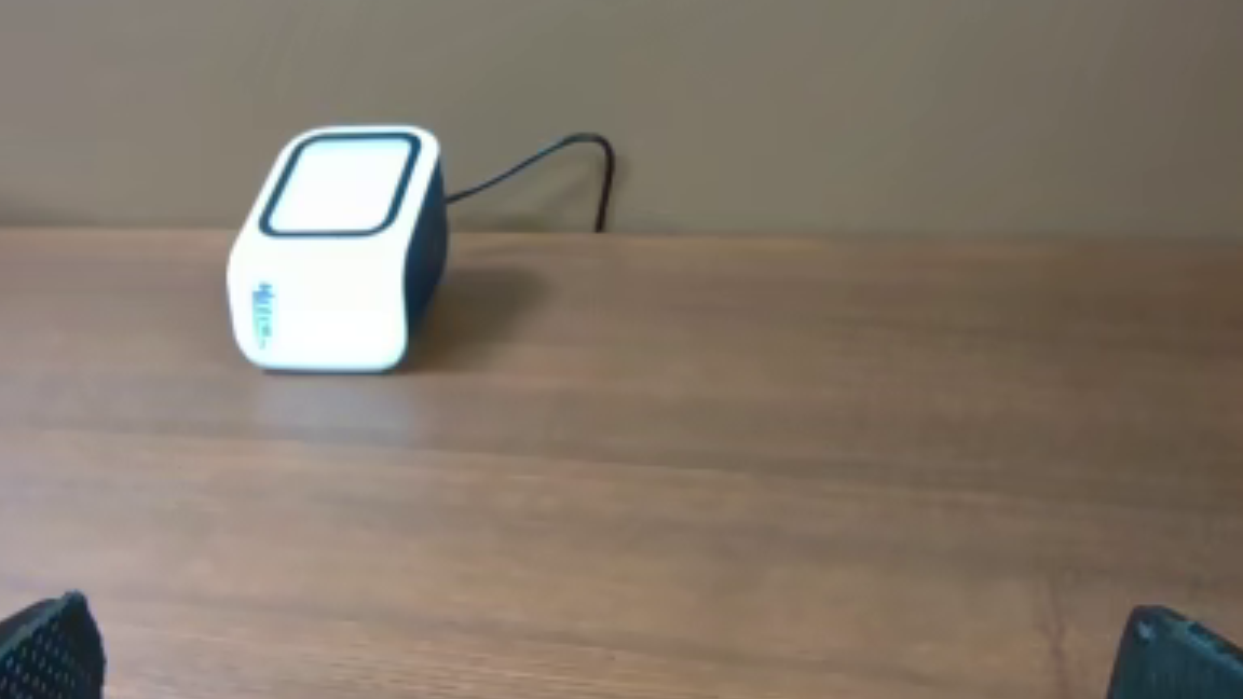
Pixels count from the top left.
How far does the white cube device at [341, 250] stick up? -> ~8.7 cm
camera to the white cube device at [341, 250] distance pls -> ~49.0 cm
